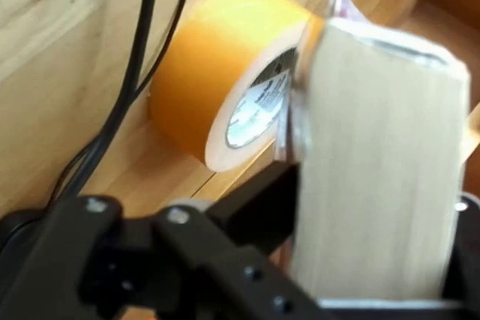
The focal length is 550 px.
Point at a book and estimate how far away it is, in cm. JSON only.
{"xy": [382, 147], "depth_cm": 13.1}
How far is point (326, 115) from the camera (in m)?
0.133
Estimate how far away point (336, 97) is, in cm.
13.3
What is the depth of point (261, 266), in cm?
9.6
